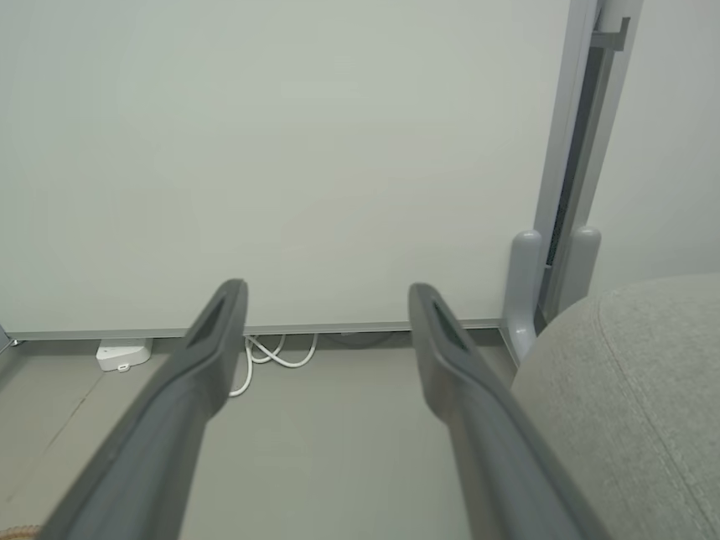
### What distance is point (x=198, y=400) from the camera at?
7.6 centimeters

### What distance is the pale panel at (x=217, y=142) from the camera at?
53.1 centimeters

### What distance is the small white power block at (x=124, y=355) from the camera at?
74.2 centimeters

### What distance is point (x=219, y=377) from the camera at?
8.2 centimeters

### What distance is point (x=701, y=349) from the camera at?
25.0 centimeters

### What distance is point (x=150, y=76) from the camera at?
48.5 centimeters

